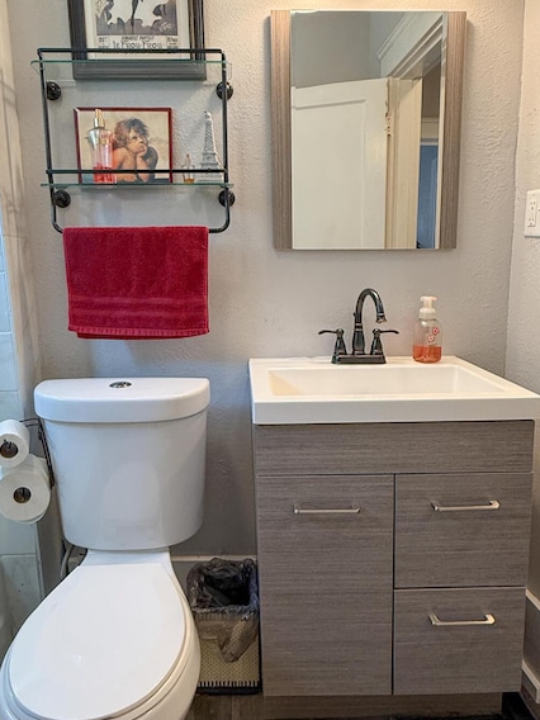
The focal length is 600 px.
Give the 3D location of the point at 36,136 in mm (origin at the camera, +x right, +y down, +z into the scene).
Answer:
(-627, -601, 1687)

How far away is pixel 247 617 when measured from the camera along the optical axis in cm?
156

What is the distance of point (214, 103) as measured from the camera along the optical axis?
167cm

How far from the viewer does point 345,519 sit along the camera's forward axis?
133 centimetres

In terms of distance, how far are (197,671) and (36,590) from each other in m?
0.72

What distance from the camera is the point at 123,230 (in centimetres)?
158

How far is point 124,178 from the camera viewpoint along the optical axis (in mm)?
1663

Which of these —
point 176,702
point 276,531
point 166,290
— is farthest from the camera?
point 166,290

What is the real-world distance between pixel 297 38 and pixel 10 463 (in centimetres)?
131

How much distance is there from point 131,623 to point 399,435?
0.68m

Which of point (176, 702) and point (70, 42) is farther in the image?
point (70, 42)

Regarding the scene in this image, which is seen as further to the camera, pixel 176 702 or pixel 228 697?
pixel 228 697

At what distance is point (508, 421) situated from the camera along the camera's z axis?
129 cm

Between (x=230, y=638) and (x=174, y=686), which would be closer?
(x=174, y=686)

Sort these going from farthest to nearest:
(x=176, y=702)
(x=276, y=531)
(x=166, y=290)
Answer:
(x=166, y=290)
(x=276, y=531)
(x=176, y=702)

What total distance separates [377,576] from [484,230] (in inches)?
40.3

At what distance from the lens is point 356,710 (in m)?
1.45

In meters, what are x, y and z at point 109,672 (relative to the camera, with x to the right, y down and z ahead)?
(-0.28, 0.55, 1.05)

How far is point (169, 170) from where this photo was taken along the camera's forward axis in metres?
1.60

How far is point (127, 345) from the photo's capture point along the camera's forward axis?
1.77 m

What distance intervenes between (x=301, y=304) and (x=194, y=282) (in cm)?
34

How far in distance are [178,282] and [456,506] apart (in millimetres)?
892

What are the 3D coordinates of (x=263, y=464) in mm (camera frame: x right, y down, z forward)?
(-14, 233, 1326)
